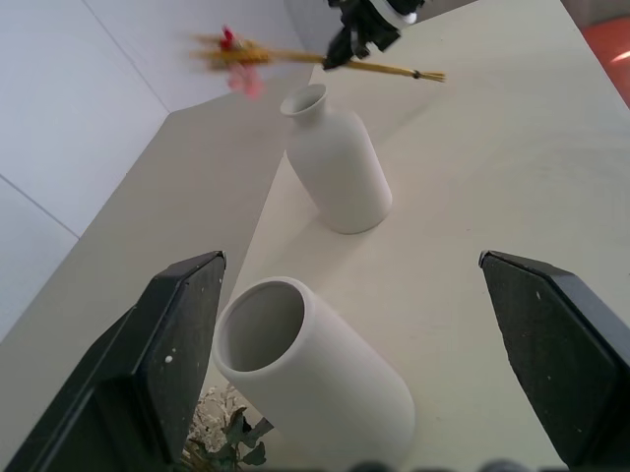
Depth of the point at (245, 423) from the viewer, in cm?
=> About 25.8 cm.
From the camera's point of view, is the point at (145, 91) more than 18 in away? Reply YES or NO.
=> YES.
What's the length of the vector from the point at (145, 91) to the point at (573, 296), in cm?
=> About 98.4 cm.
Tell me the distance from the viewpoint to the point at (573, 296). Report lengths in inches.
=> About 2.7 in.
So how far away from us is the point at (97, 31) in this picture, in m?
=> About 0.789 m.
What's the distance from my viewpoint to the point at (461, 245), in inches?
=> About 13.2 in.
